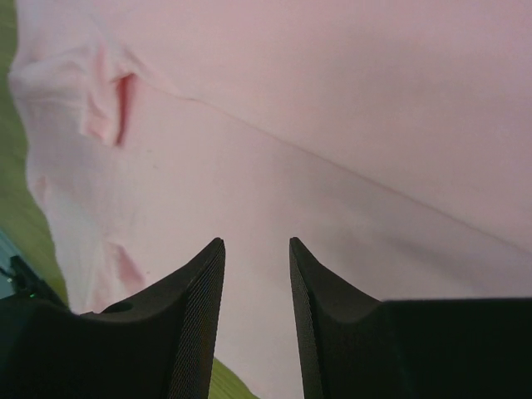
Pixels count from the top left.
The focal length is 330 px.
The side offset from the fingertips to the pink cloth at column 359, row 128 works out to 5 cm right.
Along the gripper's pointing direction, the pink cloth at column 359, row 128 lies ahead of the fingertips by 6 cm.
